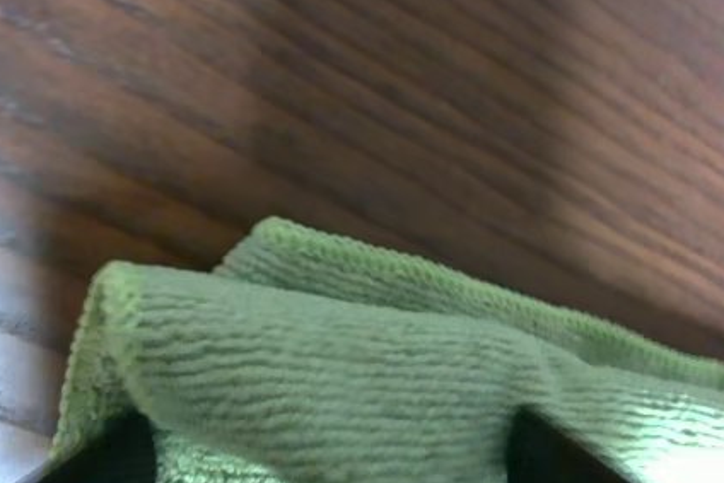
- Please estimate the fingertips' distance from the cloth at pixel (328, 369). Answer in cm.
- around 1.9 cm
